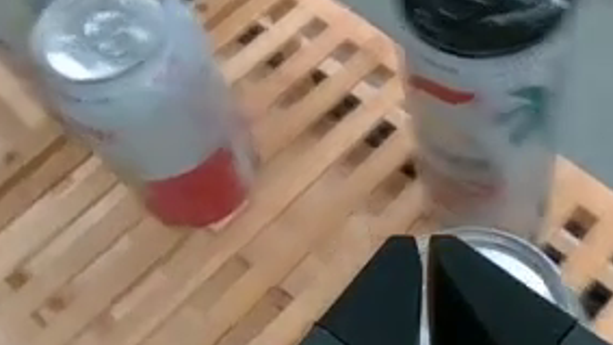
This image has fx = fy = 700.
point (315, 263) observed depth (cm): 34.3
point (460, 187) distance from viewpoint (cm): 25.9
point (330, 200) depth value (cm): 35.6
